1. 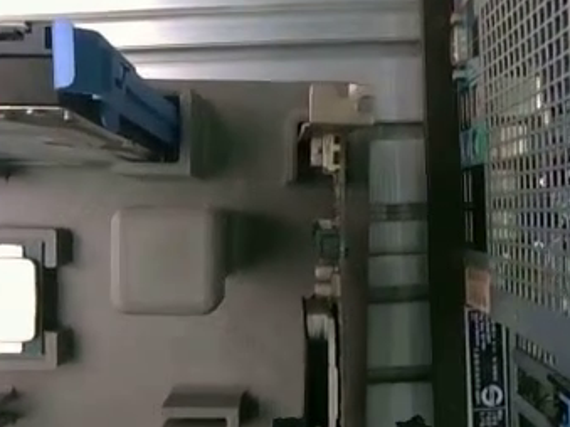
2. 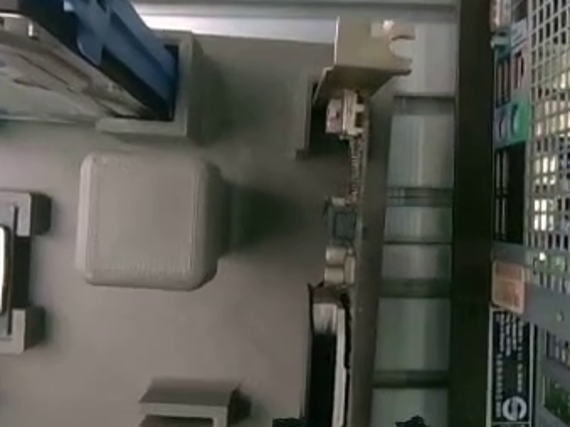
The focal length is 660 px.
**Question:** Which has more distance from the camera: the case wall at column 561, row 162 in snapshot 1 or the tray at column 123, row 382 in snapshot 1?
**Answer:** the tray

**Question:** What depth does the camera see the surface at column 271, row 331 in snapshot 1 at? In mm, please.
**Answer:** about 317 mm

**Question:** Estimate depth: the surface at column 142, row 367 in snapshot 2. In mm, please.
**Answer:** about 282 mm

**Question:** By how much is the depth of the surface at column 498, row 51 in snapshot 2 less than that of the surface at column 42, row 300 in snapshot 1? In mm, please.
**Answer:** 50 mm

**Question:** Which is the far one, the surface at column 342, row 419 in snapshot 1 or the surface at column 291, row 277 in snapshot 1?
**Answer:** the surface at column 291, row 277 in snapshot 1

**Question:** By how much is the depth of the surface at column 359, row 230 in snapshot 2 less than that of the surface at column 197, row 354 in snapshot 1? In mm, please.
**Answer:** 115 mm

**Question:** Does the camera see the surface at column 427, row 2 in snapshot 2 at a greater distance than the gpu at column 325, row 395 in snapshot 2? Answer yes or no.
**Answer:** yes

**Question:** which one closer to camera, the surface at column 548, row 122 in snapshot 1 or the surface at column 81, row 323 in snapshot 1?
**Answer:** the surface at column 548, row 122 in snapshot 1

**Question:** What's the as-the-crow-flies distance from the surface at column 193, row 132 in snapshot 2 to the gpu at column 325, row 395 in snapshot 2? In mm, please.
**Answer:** about 116 mm

